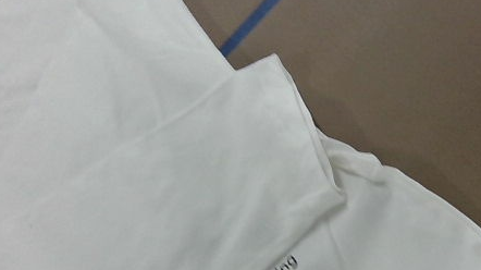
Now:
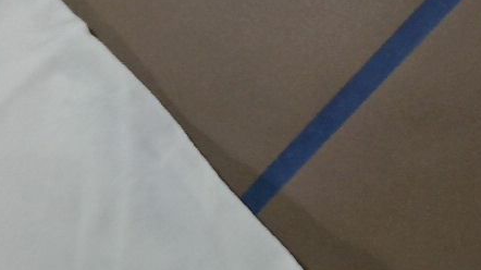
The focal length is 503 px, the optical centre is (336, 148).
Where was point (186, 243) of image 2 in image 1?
[211, 48]
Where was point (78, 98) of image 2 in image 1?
out of view
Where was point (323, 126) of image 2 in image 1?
out of view
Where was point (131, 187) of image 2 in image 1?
[181, 23]
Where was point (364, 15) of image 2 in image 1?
out of view
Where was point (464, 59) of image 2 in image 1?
out of view
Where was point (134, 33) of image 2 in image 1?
out of view
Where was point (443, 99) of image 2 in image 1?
out of view
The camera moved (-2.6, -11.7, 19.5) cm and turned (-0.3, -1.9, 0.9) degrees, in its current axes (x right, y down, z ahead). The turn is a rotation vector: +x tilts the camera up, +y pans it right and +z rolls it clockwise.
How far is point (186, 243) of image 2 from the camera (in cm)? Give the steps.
In image 1: (211, 48)
Lens distortion: small
With the camera's turn undone = (211, 48) rotated by (0.3, 1.9, -0.9) degrees = (227, 48)
Disparity in y = 48 - 243 = -195 px
Pixels from centre = 48 - 148 = -100 px
Depth = (focal length * move down - pixels from centre * move ahead) / disparity = (503 * (-11.7) - (-100) * 19.5) / (-195) = (-5885.1 - (-1950)) / (-195) = -3935.1 / (-195) = 20.2 cm
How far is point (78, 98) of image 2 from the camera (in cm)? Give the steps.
In image 1: out of view, so can't triangulate
Depth by eye ≈ 22.3 cm
